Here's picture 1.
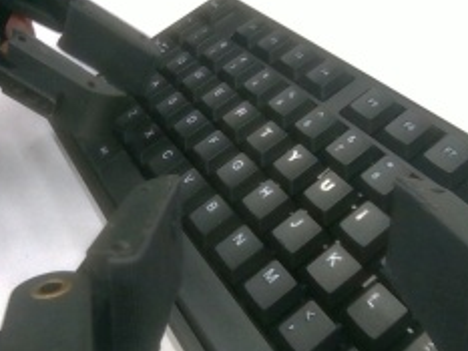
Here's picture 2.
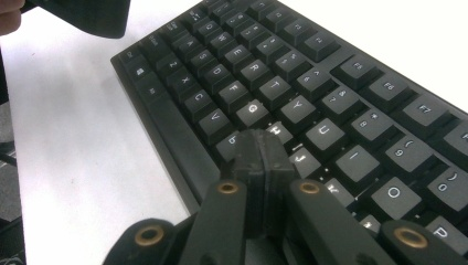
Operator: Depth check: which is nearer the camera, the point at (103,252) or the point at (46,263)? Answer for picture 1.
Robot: It looks like the point at (103,252) is nearer.
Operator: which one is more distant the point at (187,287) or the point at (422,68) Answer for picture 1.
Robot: Looks like the point at (422,68).
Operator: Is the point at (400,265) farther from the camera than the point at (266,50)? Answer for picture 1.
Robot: Nope.
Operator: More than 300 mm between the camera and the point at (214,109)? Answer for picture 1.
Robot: Nope.
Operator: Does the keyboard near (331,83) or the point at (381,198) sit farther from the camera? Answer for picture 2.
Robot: That's the keyboard near (331,83).
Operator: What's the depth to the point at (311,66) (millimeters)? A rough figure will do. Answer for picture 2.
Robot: Close to 138 mm.
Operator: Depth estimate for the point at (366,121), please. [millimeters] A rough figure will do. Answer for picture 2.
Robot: Depth: 111 mm.
